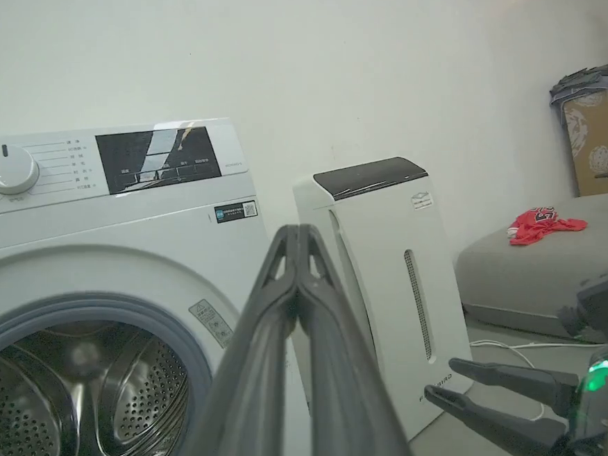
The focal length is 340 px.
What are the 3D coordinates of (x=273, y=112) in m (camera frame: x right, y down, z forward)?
(-0.102, -0.384, 1.111)

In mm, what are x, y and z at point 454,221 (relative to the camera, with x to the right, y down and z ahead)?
(646, -26, 1451)

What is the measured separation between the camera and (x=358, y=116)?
4.102ft

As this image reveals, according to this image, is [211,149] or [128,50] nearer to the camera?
[211,149]

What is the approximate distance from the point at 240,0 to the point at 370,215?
82.5cm

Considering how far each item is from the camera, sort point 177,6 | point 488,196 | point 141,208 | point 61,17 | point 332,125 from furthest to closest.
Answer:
point 488,196 > point 332,125 > point 177,6 > point 61,17 > point 141,208

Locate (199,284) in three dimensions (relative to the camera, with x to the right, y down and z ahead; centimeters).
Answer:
(-14.9, 8.0, 48.6)

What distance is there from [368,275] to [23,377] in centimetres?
74.1

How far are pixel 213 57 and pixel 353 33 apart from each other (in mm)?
550

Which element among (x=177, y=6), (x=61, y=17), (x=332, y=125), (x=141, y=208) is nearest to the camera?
(x=141, y=208)

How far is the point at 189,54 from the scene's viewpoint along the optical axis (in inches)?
38.76

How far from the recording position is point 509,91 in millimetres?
1595

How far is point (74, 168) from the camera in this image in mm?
419

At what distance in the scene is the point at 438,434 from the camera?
0.921m

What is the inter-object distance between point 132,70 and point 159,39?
0.414 ft

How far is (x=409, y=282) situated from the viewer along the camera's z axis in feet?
2.949

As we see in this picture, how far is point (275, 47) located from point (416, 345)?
102.3 cm

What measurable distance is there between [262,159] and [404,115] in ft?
2.074

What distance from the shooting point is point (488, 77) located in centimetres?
153.0

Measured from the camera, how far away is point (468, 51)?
58.04 inches

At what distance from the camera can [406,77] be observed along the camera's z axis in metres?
1.340

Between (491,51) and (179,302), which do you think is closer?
(179,302)

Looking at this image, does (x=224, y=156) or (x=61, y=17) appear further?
(x=61, y=17)
